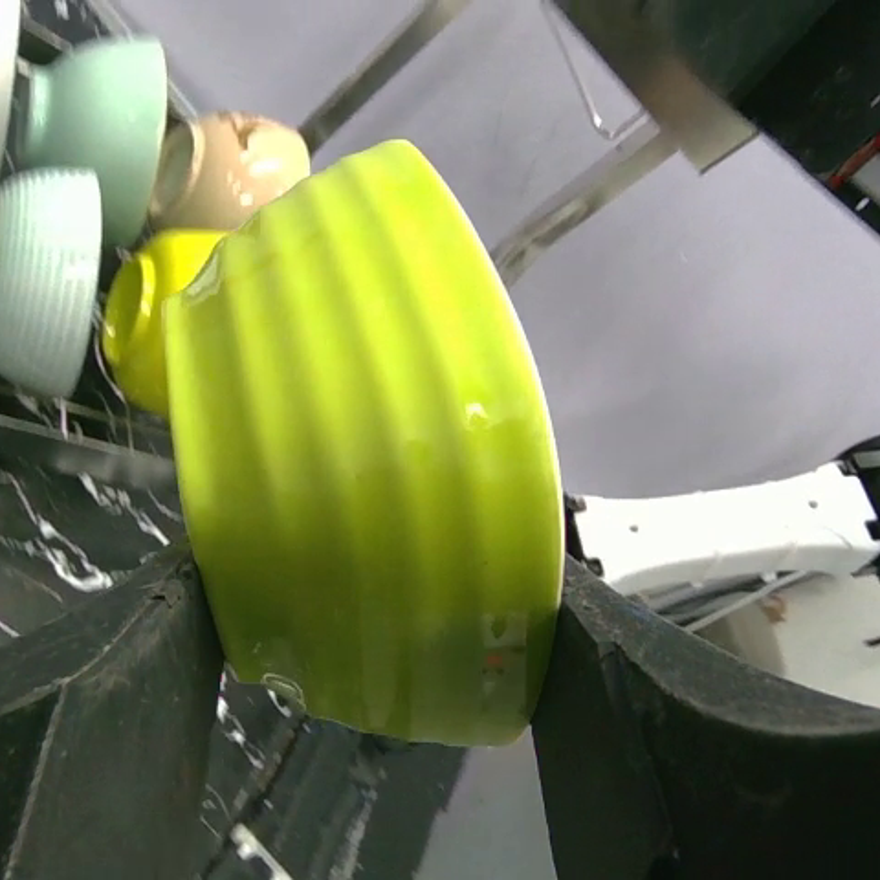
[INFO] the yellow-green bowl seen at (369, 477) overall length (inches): 3.6
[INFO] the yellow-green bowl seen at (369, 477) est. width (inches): 2.1
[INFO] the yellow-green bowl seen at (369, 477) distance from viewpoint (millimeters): 104
